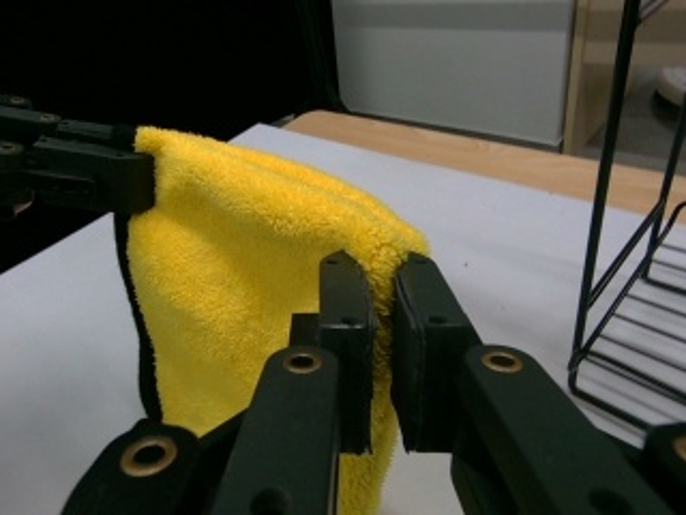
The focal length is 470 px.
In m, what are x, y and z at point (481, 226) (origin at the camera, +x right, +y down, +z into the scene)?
(0.113, -0.026, 0.386)

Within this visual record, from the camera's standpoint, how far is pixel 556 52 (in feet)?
4.323

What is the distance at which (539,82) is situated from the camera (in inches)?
54.93

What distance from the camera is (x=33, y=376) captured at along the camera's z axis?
0.353 metres

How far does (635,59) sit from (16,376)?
1.497 m

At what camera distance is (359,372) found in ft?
0.251

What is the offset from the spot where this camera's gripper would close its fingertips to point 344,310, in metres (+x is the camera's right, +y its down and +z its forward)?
(-0.006, 0.003, -0.032)

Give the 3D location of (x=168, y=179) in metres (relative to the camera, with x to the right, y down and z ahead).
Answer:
(-0.064, -0.029, 0.169)

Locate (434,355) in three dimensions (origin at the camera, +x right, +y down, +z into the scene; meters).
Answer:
(0.015, 0.016, 0.076)

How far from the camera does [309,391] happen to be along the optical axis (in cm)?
6.3

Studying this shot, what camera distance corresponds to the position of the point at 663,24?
1159 millimetres

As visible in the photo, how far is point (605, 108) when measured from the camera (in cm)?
157.9

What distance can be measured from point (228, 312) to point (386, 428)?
0.077 metres

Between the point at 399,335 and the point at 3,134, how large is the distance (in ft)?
0.603

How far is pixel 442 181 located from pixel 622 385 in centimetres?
24.6

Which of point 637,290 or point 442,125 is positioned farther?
point 442,125

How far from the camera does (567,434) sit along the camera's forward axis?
2.15 inches

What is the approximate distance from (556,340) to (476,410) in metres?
0.252

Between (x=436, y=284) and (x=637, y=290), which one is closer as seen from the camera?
(x=436, y=284)

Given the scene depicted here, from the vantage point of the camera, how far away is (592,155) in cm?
152.3

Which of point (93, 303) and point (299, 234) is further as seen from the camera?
point (93, 303)

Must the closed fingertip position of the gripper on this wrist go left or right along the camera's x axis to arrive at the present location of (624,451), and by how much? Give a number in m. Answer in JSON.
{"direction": "right", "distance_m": 0.030}

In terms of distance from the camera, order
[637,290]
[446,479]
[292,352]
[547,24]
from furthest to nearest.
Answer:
1. [547,24]
2. [637,290]
3. [446,479]
4. [292,352]

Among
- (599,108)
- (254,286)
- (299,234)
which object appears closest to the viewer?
(299,234)

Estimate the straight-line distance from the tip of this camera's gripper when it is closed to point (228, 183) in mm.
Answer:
63

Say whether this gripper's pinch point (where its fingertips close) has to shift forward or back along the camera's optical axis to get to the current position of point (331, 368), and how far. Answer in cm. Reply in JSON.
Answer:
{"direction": "back", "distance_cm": 4.4}

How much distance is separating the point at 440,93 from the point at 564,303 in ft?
4.798
